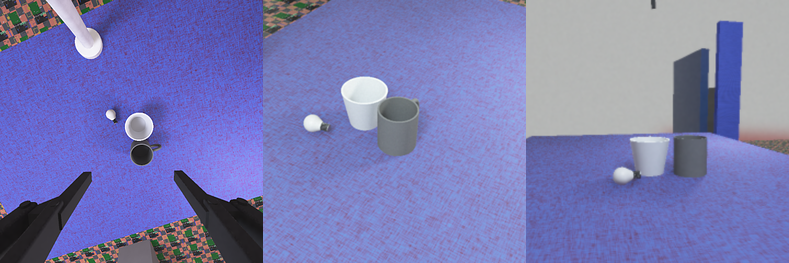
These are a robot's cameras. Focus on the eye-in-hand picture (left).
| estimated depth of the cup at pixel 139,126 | 474 mm |
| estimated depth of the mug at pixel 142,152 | 491 mm |
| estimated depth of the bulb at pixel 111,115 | 440 mm |
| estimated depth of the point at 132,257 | 1227 mm |
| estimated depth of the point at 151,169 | 506 mm |
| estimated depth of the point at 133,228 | 554 mm |
